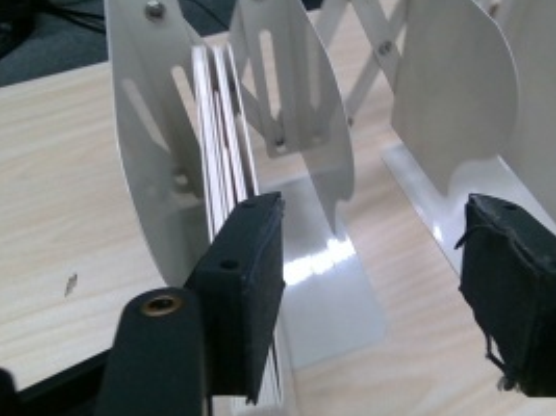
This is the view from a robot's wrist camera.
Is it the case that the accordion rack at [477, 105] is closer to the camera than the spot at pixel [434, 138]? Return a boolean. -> true
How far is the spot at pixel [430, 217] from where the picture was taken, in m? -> about 0.311 m
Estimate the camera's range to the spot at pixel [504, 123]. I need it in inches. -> about 8.1 in
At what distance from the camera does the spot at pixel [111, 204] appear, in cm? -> about 34.7 cm
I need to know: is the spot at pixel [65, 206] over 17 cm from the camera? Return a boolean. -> true
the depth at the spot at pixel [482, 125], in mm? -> about 225 mm
